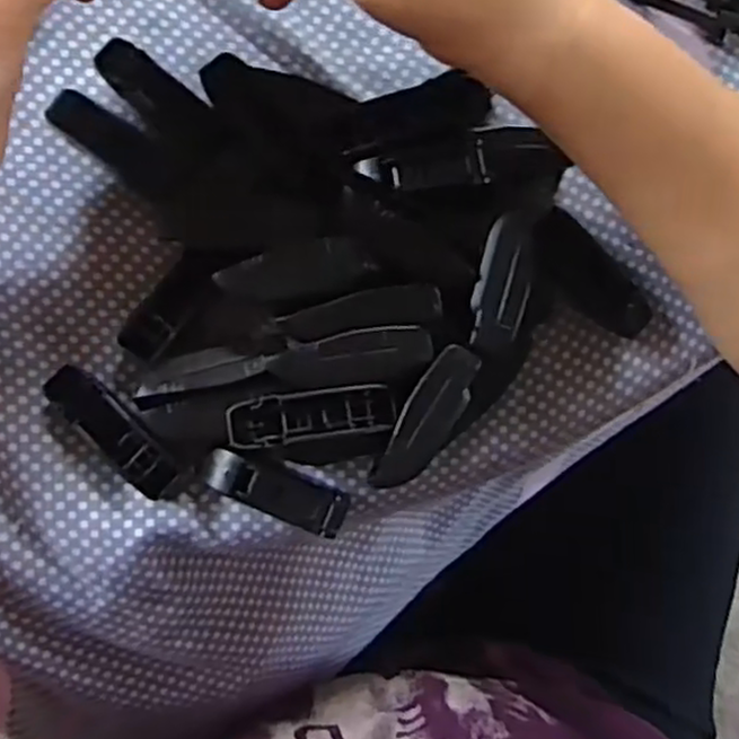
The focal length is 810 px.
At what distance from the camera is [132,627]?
30.9 centimetres

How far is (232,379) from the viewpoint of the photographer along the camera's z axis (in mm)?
281

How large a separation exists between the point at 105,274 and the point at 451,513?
22.5 centimetres

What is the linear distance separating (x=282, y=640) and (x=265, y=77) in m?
0.244

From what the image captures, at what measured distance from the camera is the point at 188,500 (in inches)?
11.69

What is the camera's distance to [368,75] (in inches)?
12.22

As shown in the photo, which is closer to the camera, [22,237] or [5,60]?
[5,60]

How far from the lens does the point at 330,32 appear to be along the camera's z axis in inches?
12.16

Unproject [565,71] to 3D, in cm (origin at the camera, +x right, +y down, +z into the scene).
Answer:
(5.6, -8.5, 23.2)

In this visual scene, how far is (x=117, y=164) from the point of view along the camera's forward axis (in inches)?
11.74

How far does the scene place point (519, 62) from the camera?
23.1 cm

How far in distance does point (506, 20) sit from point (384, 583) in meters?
0.285

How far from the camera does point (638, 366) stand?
1.032ft

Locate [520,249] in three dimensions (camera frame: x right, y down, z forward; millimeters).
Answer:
(51, -41, 276)

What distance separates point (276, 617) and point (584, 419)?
0.538ft

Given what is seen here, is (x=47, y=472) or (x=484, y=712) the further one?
(x=484, y=712)

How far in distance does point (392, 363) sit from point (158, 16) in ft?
0.524

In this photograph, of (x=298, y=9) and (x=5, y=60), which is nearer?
(x=5, y=60)

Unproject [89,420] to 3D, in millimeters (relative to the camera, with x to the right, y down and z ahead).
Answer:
(-98, 18, 283)

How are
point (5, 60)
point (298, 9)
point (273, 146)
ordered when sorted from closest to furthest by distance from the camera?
point (5, 60) → point (273, 146) → point (298, 9)

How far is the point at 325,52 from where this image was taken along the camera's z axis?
0.308 metres

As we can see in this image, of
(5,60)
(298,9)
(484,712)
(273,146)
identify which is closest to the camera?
(5,60)

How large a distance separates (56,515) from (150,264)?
9.6 centimetres
